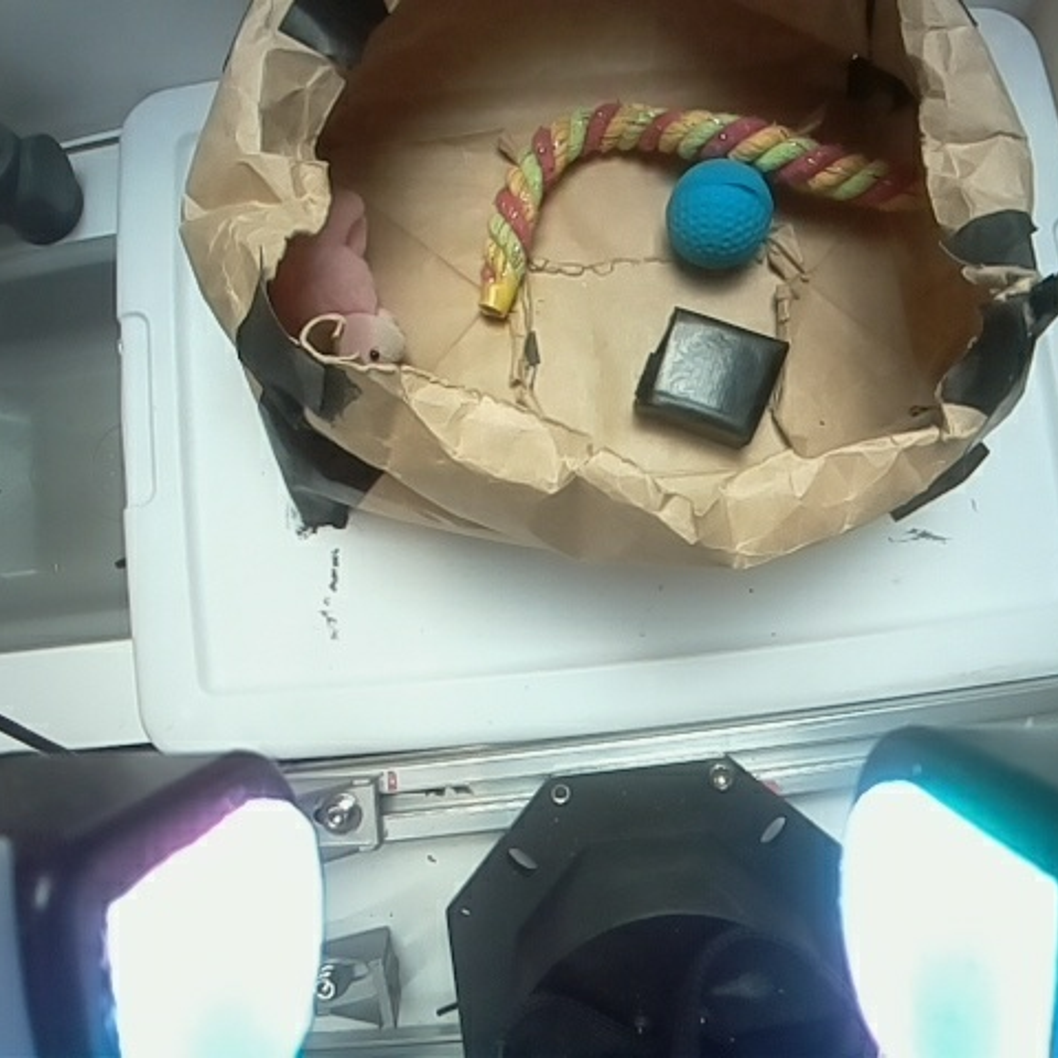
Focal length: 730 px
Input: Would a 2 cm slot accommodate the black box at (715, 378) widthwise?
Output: Nope
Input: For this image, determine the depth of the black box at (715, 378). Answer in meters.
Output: Roughly 0.276 m
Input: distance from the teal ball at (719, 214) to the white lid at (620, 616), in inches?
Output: Roughly 6.2 in
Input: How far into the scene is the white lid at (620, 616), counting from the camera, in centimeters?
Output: Roughly 28.9 cm
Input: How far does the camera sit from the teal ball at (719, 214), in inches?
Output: Roughly 10.6 in
